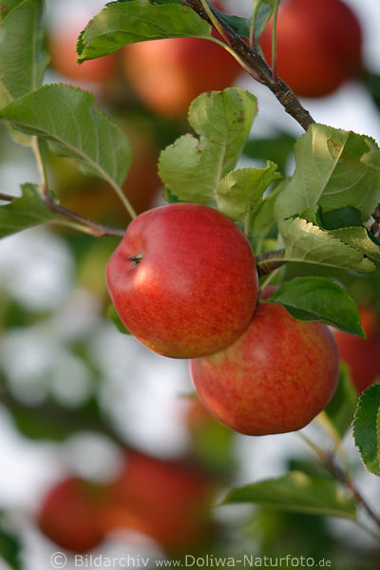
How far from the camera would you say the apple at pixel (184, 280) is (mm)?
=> Approx. 428 mm
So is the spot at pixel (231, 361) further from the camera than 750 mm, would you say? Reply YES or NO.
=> NO
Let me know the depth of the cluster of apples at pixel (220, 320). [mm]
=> Approx. 438 mm
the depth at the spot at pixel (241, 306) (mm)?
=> Approx. 443 mm
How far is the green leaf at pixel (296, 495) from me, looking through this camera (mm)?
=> Approx. 583 mm
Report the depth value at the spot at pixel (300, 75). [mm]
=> Approx. 779 mm
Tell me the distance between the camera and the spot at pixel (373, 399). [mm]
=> Approx. 417 mm
